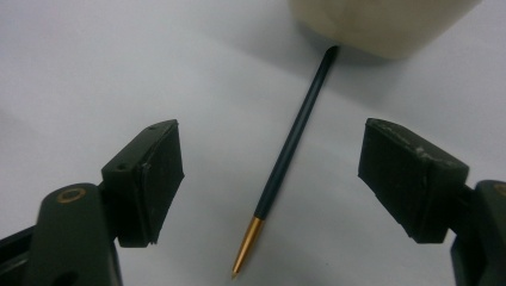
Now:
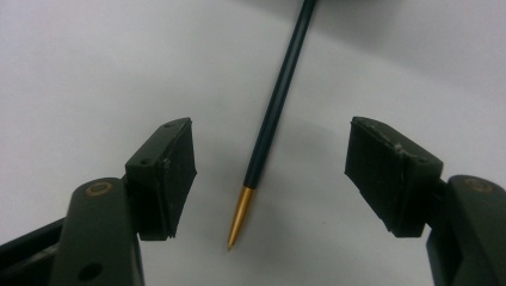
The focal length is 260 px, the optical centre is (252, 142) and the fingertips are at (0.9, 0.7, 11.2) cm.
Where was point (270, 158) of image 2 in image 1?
[284, 186]
